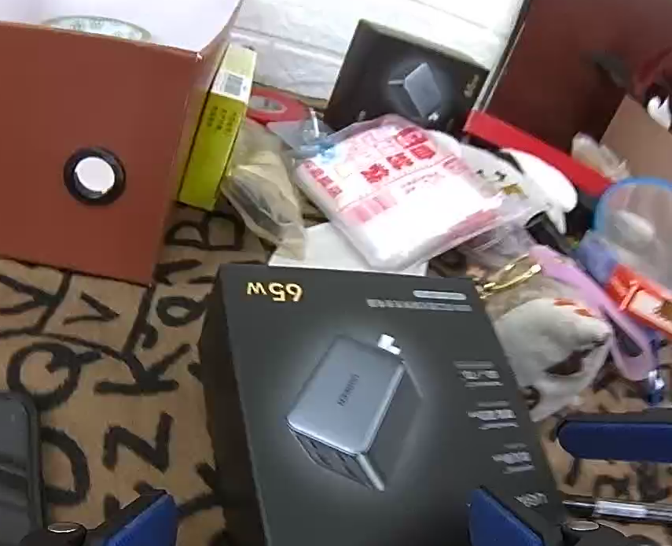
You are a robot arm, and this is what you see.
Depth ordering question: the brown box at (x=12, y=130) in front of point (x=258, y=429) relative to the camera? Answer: no
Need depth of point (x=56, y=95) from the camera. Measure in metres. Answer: Roughly 0.199 m.
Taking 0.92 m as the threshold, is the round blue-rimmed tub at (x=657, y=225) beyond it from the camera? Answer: no
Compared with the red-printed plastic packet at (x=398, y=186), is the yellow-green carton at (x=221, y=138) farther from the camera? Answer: no
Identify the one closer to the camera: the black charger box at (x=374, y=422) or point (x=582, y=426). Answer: It looks like the black charger box at (x=374, y=422) is nearer.
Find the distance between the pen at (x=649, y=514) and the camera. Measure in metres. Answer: Maybe 0.234 m.
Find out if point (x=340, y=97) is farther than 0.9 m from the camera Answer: no
